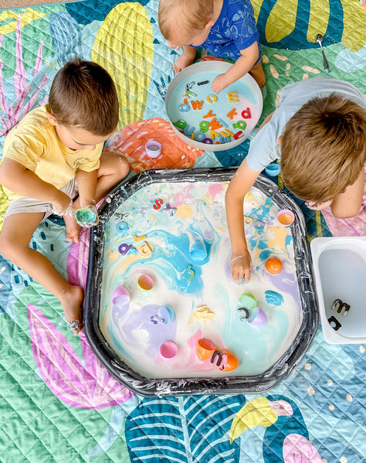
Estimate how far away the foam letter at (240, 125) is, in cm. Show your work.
Endpoints: (232, 124), (246, 125)
Real span ≈ 4.3 cm
Apparent span = √((246 − 232)² + (125 − 124)²) = 14 px
Focal length ≈ 380 px
Depth = focal length × real span ÷ apparent span = 380 × 4.3 ÷ 14 = 116.7 cm
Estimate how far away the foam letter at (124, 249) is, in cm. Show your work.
Endpoints: (118, 248), (131, 248)
Real span ≈ 3.6 cm
Apparent span = 131 − 118 = 13 px
Depth = focal length × real span ÷ apparent span = 380 × 3.6 ÷ 13 = 105.2 cm
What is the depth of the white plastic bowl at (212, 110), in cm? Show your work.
Endpoints: (165, 106), (263, 106)
Real span ≈ 30.1 cm
Apparent span = 263 − 165 = 98 px
Depth = focal length × real span ÷ apparent span = 380 × 30.1 ÷ 98 = 116.7 cm
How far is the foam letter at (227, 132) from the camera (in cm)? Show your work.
Endpoints: (220, 129), (232, 135)
Real span ≈ 4.0 cm
Apparent span = √((232 − 220)² + (135 − 129)²) = 13 px
Depth = focal length × real span ÷ apparent span = 380 × 4.0 ÷ 13 = 116.9 cm
